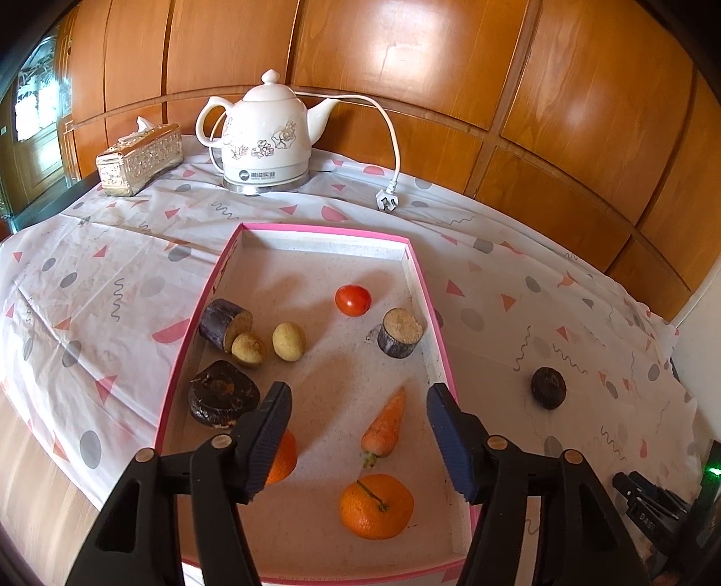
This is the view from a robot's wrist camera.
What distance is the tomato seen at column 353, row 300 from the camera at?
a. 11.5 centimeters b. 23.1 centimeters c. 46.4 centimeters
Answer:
b.
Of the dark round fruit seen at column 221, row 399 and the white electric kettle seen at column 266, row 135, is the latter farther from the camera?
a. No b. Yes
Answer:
b.
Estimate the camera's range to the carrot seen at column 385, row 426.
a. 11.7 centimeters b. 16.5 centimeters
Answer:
b.
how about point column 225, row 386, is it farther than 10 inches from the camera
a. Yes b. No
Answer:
b.
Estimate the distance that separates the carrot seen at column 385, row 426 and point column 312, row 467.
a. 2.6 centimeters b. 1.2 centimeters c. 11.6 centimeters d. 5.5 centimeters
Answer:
d.
